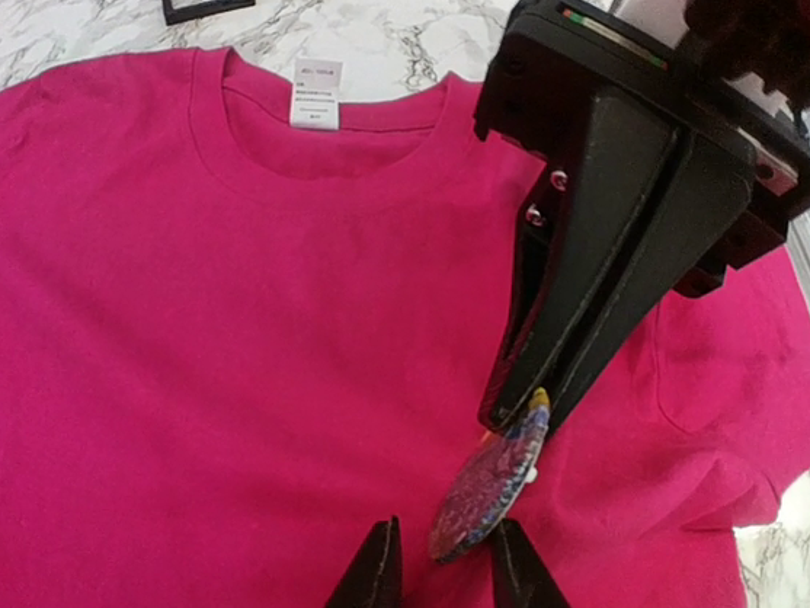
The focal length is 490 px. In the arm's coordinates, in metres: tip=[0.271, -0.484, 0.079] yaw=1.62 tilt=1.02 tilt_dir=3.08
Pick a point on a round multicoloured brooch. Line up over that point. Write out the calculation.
Round multicoloured brooch: pixel (489, 483)
Spot straight below the gripper: (447, 541)
Gap right in the image ≈ 0.007 m
Gap up in the image ≈ 0.011 m
Image right, in the arm's axes = (cos(yaw), sin(yaw)) = (cos(1.62), sin(1.62)) = (-0.049, 0.999)
Image up, in the arm's axes = (-sin(yaw), cos(yaw)) = (-0.999, -0.049)
Move = gap right × image right + gap up × image up = 0.007 × (-0.049, 0.999) + 0.011 × (-0.999, -0.049) = (-0.011, 0.006) m
Target = tip + move = (0.271, -0.484) + (-0.011, 0.006) = (0.260, -0.478) m
Length of the move = √((-0.011)² + 0.006²) = 0.013 m
Lined up before moving (within 0.02 m)? 0.013 < 0.02, so yes
